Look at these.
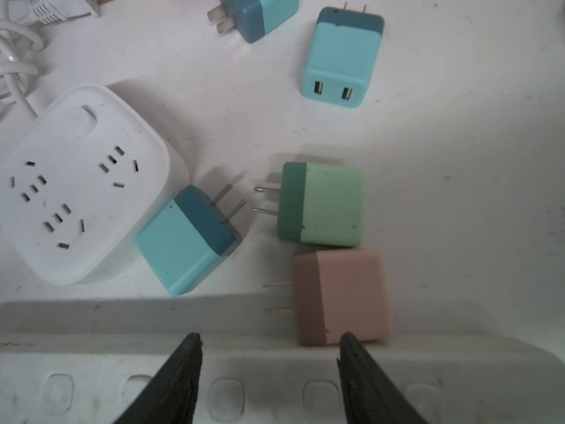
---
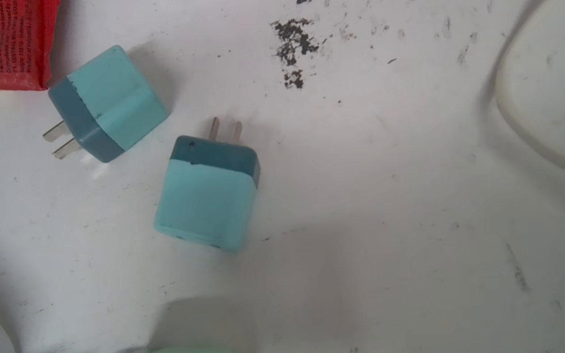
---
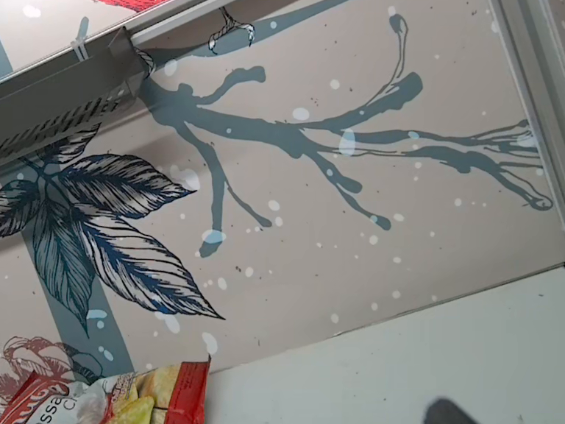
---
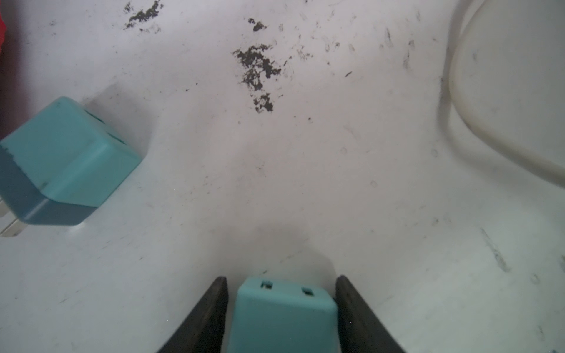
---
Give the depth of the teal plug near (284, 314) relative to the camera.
It's about 0.075 m away.
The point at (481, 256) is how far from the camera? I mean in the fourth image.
It's 0.100 m away.
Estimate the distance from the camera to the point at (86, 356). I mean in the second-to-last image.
I'd estimate 0.683 m.
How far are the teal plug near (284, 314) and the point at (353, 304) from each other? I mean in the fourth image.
Approximately 0.027 m.
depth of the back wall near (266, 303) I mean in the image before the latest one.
It's 0.678 m away.
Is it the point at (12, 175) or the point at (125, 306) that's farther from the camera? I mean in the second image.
The point at (12, 175) is the farther one.
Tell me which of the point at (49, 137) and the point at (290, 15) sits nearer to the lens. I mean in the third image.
The point at (49, 137) is the nearer one.
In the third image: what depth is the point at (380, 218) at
That's 0.658 m.
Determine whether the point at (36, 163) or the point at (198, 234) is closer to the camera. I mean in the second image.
The point at (198, 234) is nearer the lens.
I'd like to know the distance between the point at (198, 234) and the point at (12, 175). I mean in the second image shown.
Somewhere around 0.130 m.
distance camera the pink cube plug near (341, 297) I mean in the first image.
Approximately 0.118 m.
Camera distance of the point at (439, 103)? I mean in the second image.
0.176 m or so.
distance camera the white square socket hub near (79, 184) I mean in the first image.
The depth is 0.129 m.
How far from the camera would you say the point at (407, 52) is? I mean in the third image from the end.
The depth is 0.188 m.
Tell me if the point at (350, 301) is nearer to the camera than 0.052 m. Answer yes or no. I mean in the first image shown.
no
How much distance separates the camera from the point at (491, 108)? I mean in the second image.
That's 0.174 m.
